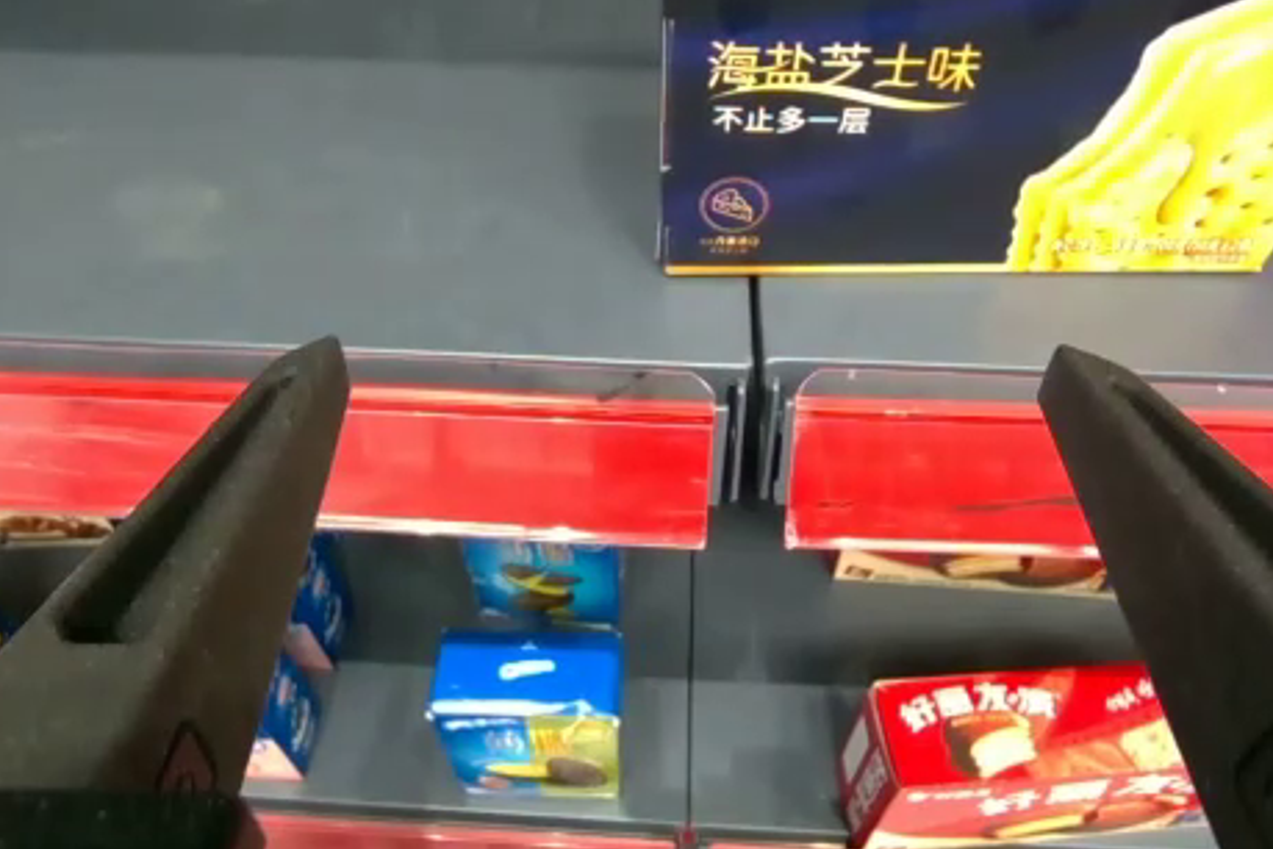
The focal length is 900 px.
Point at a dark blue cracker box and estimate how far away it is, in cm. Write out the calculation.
Position in the image: (525, 689)
Opposite edges: (428, 714), (619, 714)
Span in pixels = 619 - 428 = 191 px
Actual span ≈ 9.6 cm
Distance = focal length · actual span / span in pixels = 900 · 9.6 / 191 = 45.2 cm
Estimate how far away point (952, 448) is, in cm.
21.2
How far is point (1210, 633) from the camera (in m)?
0.088
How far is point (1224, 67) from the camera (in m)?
0.191
